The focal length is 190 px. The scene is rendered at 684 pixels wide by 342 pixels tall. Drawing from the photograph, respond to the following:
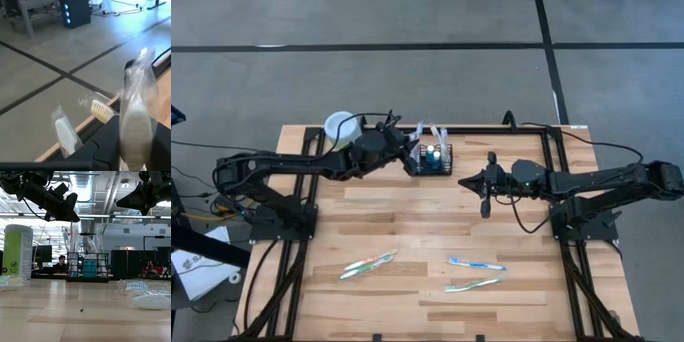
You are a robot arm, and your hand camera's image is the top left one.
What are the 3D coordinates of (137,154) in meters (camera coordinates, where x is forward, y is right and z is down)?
(0.078, 0.022, 0.029)

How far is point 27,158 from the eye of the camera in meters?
1.391

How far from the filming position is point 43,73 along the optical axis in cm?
233.1

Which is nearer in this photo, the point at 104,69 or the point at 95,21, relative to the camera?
the point at 104,69

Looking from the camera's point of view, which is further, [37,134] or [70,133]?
[37,134]

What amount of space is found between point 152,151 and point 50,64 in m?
2.469

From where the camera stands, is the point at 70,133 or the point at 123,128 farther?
the point at 70,133

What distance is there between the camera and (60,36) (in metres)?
3.240

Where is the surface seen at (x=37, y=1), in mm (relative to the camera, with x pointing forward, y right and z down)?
(3182, -749, -1335)

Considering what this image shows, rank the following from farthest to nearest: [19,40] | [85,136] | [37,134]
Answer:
[19,40] > [37,134] > [85,136]

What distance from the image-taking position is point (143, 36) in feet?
9.425

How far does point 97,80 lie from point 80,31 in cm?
155.7

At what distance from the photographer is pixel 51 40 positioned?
3134mm

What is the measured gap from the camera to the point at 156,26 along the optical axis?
314.2 centimetres

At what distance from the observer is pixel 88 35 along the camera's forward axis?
10.308 feet

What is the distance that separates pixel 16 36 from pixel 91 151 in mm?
3665

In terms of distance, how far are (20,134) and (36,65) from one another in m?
1.137

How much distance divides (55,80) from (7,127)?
0.702 metres

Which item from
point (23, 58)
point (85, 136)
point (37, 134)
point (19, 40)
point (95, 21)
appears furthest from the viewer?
point (95, 21)

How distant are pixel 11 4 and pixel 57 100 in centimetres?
247.9

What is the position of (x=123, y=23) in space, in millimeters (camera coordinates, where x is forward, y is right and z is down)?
(3422, 690, -1125)

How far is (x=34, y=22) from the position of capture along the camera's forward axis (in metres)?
4.009

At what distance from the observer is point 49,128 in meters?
1.591
